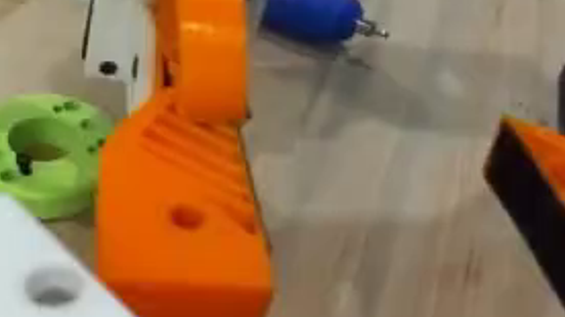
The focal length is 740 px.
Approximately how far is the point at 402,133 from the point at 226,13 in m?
0.31

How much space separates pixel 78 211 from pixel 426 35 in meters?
0.35

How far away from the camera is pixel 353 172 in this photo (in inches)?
18.07

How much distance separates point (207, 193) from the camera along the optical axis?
0.18 meters

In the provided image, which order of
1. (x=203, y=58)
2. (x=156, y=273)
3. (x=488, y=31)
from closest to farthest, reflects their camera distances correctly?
(x=156, y=273)
(x=203, y=58)
(x=488, y=31)

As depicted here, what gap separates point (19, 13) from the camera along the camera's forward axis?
0.52 meters

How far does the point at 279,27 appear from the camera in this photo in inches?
21.94

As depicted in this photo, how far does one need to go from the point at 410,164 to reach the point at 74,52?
9.10 inches

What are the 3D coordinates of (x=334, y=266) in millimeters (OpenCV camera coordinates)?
(25, 55, 397)

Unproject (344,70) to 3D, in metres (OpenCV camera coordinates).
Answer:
(0.044, -0.063, 0.548)

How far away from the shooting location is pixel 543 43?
25.30 inches

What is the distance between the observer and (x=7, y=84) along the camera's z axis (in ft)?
1.48

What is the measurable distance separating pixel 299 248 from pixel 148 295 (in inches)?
9.78

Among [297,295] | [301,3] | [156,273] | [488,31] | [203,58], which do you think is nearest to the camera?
[156,273]

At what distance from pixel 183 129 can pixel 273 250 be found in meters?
0.20

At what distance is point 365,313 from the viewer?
0.38 metres

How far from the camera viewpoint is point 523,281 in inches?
16.62

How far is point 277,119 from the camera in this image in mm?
484

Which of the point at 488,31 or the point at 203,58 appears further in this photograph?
the point at 488,31

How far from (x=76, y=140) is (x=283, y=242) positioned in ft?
0.40

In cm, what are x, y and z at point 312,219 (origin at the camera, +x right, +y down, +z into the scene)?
(1.5, 3.3, 41.9)

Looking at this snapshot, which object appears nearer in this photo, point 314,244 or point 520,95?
point 314,244
